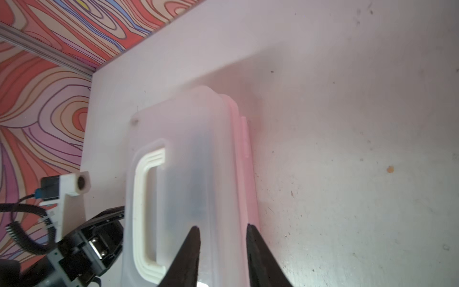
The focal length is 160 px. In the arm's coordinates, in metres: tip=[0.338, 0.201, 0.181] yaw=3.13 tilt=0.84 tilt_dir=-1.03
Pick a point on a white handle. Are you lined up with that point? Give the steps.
White handle: at (152, 271)
Going straight down, the gripper lands at: (276, 202)
Gap right in the picture: about -0.114 m
Gap up in the picture: about -0.062 m
Picture right, in the arm's axes = (cos(yaw), sin(yaw)) = (cos(3.13), sin(3.13)) = (-1.000, 0.012)
Picture up, in the arm's axes = (-sin(yaw), cos(yaw)) = (-0.012, -1.000)
Move = gap right * picture right + gap up * picture up = -0.114 * (-1.000, 0.012) + (-0.062) * (-0.012, -1.000) = (0.115, 0.061) m
New position = tip + move = (0.338, 0.201) + (0.115, 0.061) = (0.453, 0.262) m
Distance to move = sqrt(0.115^2 + 0.061^2) = 0.130 m
Lined up (within 0.02 m)? 0.130 >= 0.02, so no
